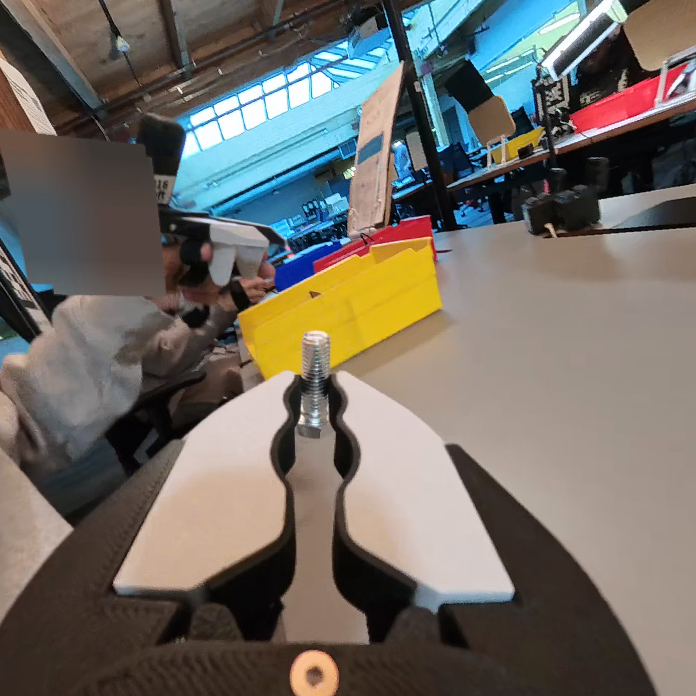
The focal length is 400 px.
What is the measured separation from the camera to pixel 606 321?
40.3 centimetres

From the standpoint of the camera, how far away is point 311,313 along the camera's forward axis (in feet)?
1.785

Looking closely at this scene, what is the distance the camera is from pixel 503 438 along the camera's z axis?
301 millimetres

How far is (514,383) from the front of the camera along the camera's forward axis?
1.189 feet

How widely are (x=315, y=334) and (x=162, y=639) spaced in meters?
0.097

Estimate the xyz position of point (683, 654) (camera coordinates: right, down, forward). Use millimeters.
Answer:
(123, 115, 146)

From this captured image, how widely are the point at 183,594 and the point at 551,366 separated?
0.372 m

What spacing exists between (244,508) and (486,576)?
0.045 meters

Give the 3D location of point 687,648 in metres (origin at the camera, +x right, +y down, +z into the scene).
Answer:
(0.126, 0.113, 0.147)

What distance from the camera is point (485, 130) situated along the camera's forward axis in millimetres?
2799

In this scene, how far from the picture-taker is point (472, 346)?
0.469 m

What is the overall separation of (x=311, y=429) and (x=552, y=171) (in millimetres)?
817

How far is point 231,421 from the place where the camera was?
99 mm

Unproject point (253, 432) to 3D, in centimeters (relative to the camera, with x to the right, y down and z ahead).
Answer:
(-2.4, 2.2, 9.5)

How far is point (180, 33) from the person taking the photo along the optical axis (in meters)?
4.593

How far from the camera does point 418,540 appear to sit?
7.0 centimetres
